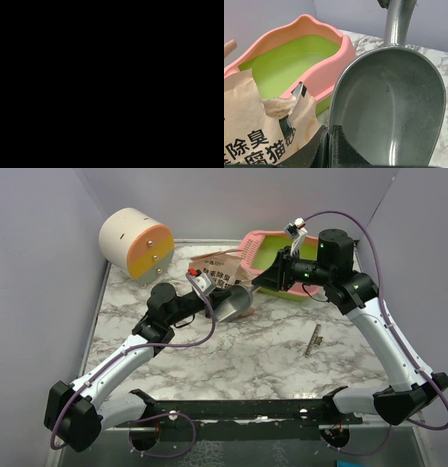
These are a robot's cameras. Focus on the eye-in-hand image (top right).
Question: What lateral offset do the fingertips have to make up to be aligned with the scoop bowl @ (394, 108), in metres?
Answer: Right by 0.052 m.

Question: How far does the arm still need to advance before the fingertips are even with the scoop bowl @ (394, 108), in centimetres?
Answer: 2.2 cm.

